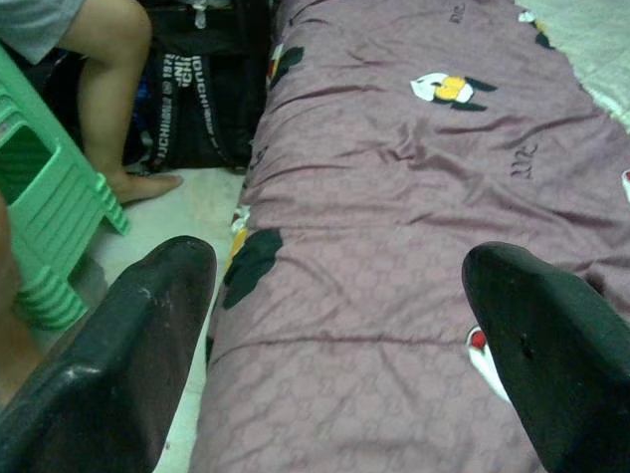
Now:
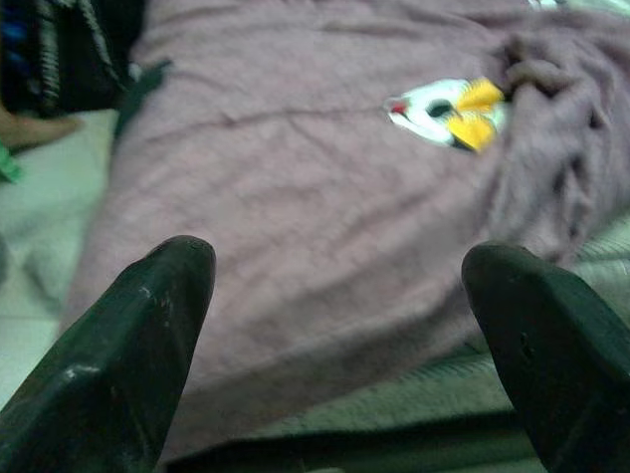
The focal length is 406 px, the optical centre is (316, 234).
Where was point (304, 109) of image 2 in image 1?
[390, 334]
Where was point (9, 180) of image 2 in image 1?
[119, 233]
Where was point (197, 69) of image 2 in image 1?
[301, 257]
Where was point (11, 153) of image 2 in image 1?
[122, 209]
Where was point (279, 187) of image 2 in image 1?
[363, 440]
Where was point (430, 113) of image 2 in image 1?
hidden
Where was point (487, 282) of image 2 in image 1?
on the gripper
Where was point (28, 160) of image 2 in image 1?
[135, 214]
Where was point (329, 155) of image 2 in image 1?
[409, 404]
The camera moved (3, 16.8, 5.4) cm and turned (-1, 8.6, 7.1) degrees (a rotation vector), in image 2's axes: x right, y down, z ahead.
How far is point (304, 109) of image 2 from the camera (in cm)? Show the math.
Same point in image 1: (390, 334)
Lens distortion: small
With the camera's turn undone = (390, 334) rotated by (1, -8.6, -7.1) degrees = (339, 319)
Shift in y = 319 - 109 = 210 px
Pixels from centre = 319 - 234 = 85 px
Depth = (focal length × move down - pixels from centre × move ahead) / shift = (406 × 16.8 - 85 × 5.4) / 210 = (6820.8 - 459) / 210 = 6361.8 / 210 = 30.3 cm
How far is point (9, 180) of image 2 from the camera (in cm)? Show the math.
Same point in image 1: (119, 233)
Lens distortion: small
With the camera's turn undone = (119, 233) rotated by (1, -8.6, -7.1) degrees = (38, 256)
Shift in y = 256 - 180 = 76 px
Pixels from centre = 256 - 234 = 22 px
Depth = (focal length × move down - pixels from centre × move ahead) / shift = (406 × 16.8 - 22 × 5.4) / 76 = (6820.8 - 118.8) / 76 = 6702 / 76 = 88.2 cm
